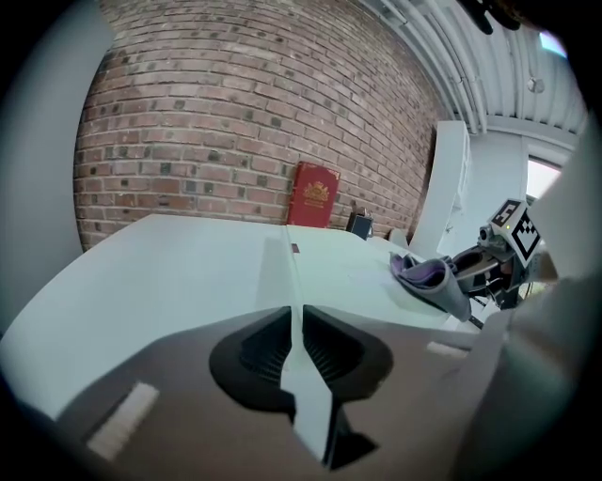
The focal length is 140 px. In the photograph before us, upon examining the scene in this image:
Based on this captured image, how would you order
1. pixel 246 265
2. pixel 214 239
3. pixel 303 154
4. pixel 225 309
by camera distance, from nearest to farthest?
pixel 225 309 < pixel 246 265 < pixel 214 239 < pixel 303 154

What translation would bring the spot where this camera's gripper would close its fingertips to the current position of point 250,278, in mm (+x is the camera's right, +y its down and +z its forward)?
(-93, 18, 132)

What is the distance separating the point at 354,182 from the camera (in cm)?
69.9

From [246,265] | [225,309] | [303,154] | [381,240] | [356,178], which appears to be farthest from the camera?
[381,240]

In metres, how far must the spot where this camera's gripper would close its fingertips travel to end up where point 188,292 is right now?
0.18

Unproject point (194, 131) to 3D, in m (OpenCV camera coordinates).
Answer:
(-0.359, -0.373, 0.353)

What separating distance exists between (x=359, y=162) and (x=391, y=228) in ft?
2.07

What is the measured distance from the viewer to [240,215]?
53.7 centimetres

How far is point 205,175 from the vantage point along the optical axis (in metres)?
0.43

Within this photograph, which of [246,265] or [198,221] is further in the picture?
[198,221]

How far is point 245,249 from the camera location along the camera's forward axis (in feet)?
1.10

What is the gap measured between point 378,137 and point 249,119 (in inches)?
27.57

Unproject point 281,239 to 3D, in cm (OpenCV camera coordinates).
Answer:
(-5.5, 0.2, 46.5)

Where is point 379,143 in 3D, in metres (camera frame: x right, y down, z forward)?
(0.474, -0.558, 0.669)

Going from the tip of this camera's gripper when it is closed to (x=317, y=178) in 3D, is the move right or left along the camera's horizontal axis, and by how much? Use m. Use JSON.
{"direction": "right", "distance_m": 0.069}

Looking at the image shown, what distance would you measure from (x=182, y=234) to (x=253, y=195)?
0.30 meters

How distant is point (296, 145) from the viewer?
0.52m

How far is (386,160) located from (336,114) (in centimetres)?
43.9

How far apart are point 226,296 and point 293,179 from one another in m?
0.52

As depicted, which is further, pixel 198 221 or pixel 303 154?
pixel 303 154

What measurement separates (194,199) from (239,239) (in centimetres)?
26.5

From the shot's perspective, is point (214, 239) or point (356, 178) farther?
point (356, 178)

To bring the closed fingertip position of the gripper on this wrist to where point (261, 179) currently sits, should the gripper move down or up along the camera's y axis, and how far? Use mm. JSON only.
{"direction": "up", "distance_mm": 283}

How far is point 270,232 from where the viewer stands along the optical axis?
1.635 ft

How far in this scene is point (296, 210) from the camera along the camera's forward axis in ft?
1.88

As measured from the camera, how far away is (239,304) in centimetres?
18.1

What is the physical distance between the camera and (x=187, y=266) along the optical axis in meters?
0.22
